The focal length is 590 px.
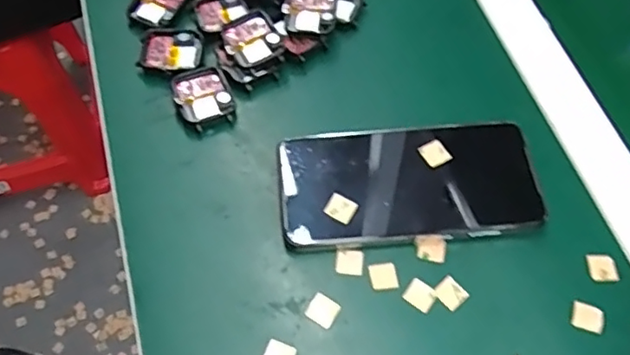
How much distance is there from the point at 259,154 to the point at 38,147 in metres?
0.986

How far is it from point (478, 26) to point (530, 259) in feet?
0.622

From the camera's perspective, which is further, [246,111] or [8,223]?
[8,223]

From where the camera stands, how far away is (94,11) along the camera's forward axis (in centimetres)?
45.5

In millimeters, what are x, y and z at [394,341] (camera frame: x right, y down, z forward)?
(46, 95, 339)

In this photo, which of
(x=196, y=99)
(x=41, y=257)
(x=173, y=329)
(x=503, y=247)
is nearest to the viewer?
(x=173, y=329)

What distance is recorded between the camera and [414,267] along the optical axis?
1.177ft

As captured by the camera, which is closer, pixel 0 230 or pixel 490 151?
pixel 490 151

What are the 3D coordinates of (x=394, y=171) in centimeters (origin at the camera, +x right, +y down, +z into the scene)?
(5.1, -0.4, 37.5)

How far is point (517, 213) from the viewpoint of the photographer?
1.192ft

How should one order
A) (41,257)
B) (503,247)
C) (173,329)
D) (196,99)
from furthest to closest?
(41,257), (196,99), (503,247), (173,329)

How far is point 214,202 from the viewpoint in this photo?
377 mm

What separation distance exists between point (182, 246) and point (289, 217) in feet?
0.224

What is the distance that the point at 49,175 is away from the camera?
1.059 meters

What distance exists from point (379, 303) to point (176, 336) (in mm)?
119

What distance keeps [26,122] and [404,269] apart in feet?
3.544

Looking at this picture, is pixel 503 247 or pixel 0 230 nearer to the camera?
pixel 503 247

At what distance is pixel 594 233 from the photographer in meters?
0.372

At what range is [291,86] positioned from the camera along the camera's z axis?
42.3 centimetres

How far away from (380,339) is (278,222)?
94 millimetres

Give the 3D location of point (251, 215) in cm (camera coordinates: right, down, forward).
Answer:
(-4.0, 2.4, 37.2)

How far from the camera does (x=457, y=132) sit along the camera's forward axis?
15.35 inches

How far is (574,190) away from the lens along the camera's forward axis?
0.385m
